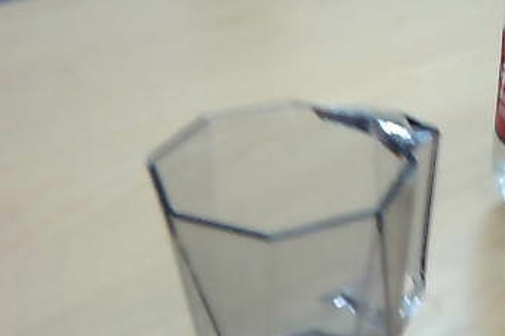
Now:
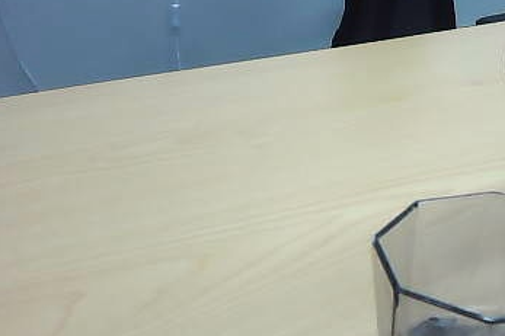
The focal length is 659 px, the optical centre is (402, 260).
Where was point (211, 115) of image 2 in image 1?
[26, 54]
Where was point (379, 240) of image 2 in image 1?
[155, 163]
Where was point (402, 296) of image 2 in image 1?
[175, 219]
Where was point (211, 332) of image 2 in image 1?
[21, 290]
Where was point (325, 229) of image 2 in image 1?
hidden
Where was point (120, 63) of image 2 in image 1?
out of view
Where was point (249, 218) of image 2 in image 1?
[68, 163]
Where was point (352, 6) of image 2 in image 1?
out of view
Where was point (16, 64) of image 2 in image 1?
out of view
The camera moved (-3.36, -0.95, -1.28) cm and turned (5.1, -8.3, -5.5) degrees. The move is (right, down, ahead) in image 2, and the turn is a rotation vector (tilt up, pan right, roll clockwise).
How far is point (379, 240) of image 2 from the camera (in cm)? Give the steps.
Match in image 1: (155, 163)
Lens distortion: small
Corrected for the turn = (155, 163) rotated by (-5.1, 8.3, 5.5) degrees = (268, 207)
Parallax in x = 268 - 379 = -111 px
Pixels from centre = 268 - 402 = -134 px
Depth = (focal length * move right - pixels from centre * move ahead) / parallax = (659 * (-3.36) - (-134) * (-1.28)) / (-111) = (-2214.24 - 171.52) / (-111) = -2385.76 / (-111) = 21.5 cm
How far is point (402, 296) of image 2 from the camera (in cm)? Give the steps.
Match in image 1: (175, 219)
Lens distortion: small
Corrected for the turn = (175, 219) rotated by (-5.1, 8.3, 5.5) degrees = (280, 262)
Parallax in x = 280 - 402 = -122 px
Pixels from centre = 280 - 402 = -122 px
Depth = (focal length * move right - pixels from centre * move ahead) / parallax = (659 * (-3.36) - (-122) * (-1.28)) / (-122) = (-2214.24 - 156.16) / (-122) = -2370.4 / (-122) = 19.4 cm
